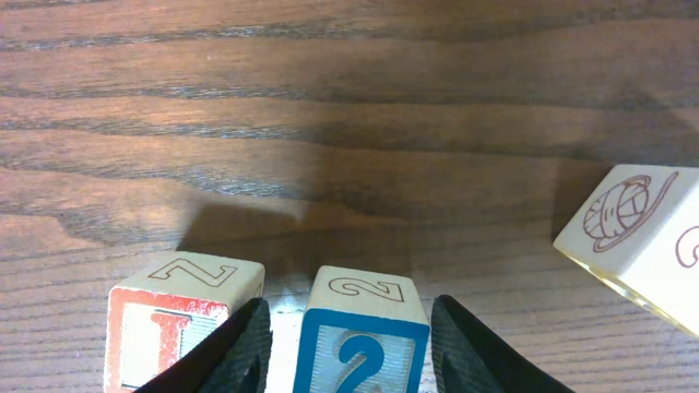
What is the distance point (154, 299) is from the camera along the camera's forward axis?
82mm

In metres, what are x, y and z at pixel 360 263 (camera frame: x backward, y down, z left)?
(-0.111, 0.021, -0.005)

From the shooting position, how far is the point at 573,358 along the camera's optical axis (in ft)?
0.366

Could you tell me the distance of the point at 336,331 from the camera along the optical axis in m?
0.081

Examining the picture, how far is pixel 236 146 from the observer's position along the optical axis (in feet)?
0.355

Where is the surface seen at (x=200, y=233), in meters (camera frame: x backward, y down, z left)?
(-0.112, 0.012, 0.046)

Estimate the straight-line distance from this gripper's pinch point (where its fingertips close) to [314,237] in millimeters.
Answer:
28

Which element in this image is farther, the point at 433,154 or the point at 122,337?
the point at 433,154

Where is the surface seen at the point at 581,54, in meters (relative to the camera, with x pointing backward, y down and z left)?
(-0.101, -0.041, -0.068)

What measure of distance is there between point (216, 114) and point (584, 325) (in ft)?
0.433

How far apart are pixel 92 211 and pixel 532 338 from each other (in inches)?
5.75

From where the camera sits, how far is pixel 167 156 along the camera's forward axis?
10.9 centimetres

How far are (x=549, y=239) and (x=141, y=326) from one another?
0.376 ft

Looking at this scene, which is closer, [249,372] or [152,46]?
[249,372]

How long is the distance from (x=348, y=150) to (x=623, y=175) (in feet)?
0.250

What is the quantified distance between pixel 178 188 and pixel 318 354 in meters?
0.067

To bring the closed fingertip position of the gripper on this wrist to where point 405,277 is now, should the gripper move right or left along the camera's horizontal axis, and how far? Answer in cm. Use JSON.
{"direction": "right", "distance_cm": 1.8}

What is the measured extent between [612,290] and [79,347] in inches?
6.85

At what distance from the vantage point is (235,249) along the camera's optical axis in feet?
0.367

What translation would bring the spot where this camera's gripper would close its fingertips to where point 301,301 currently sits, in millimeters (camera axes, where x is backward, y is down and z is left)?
(-18, -1, 14)

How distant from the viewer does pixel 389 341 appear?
81mm

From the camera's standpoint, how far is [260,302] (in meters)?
0.089

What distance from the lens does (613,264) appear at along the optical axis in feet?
0.267

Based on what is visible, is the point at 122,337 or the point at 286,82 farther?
the point at 286,82

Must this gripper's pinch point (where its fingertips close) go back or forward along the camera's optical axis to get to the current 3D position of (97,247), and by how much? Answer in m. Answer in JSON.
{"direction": "forward", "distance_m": 0.019}
